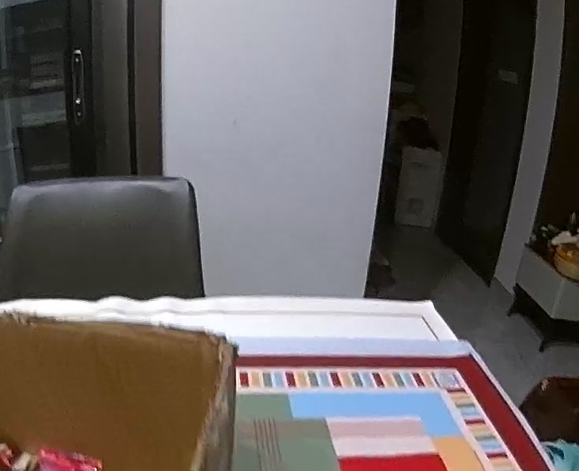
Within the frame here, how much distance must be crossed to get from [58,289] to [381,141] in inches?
36.31

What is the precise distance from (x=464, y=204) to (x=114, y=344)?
10.659 ft

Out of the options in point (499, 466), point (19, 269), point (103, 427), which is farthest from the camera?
point (19, 269)

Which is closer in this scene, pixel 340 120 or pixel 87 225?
pixel 87 225

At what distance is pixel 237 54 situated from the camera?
1213mm

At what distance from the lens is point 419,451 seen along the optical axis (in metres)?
0.41

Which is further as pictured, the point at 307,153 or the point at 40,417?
the point at 307,153

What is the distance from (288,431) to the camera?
419mm

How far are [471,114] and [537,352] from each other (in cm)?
175.6

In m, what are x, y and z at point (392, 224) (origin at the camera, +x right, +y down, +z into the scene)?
(0.754, -0.101, 3.574)

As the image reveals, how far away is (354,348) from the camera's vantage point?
572mm

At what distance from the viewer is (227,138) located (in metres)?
1.29

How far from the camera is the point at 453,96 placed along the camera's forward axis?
329.4 centimetres

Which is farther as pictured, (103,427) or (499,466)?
(499,466)

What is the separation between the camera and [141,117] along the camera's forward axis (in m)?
1.24

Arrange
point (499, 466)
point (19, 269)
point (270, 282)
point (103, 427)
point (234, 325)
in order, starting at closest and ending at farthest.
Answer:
point (103, 427) → point (499, 466) → point (234, 325) → point (19, 269) → point (270, 282)

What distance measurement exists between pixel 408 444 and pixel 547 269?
78.51 inches

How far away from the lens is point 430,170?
3463mm

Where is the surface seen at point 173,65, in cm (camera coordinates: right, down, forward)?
(-28.0, -45.7, 120.4)

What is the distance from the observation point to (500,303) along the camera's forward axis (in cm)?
252.9

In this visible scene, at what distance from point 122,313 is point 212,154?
76.4 cm

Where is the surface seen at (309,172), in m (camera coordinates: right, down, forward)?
(0.056, -0.175, 1.346)

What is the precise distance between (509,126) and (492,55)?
21.65 inches
